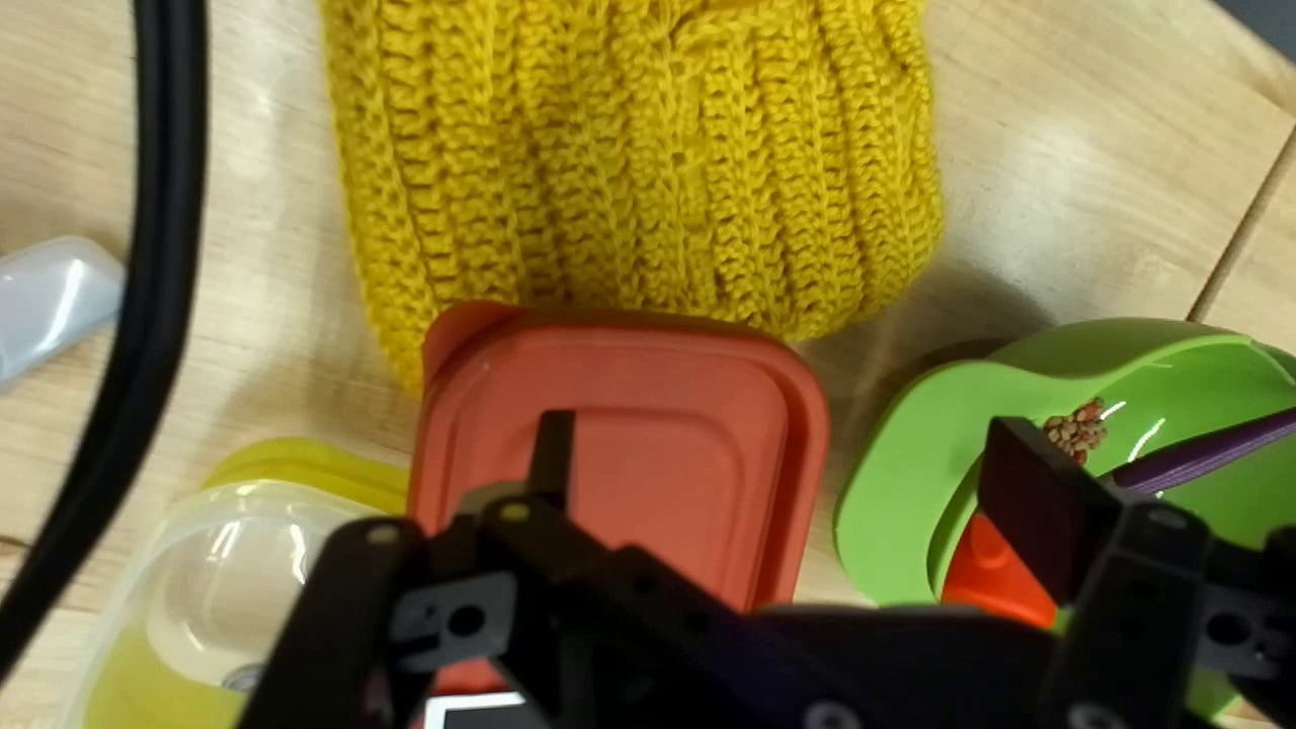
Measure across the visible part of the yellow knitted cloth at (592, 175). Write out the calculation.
Physical size ≈ 19.8 cm
Edges: (344, 200), (933, 143)
Apparent size = √((933 - 344)² + (200 - 143)²) = 592 px
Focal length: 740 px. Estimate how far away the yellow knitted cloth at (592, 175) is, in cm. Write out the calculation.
Depth = focal length · physical size / apparent size = 740 · 19.8 / 592 = 24.8 cm
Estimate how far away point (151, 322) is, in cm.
22.9
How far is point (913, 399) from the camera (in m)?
0.252
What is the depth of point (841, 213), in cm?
26.6
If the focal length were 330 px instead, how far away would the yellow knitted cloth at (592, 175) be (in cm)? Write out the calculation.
Depth = focal length · physical size / apparent size = 330 · 19.8 / 592 = 11.0 cm
